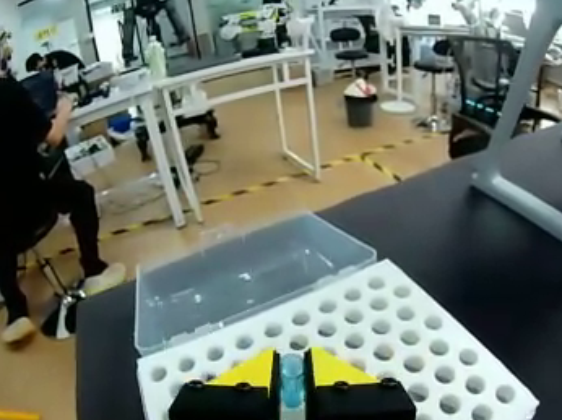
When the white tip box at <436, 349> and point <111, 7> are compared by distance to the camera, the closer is the white tip box at <436, 349>.
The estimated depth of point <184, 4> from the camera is 4.61 m.
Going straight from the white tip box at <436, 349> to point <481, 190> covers 0.26 m.
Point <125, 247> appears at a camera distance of 1.67 m.
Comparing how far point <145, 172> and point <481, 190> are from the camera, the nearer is point <481, 190>.
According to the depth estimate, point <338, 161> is 2.17 m from the camera.
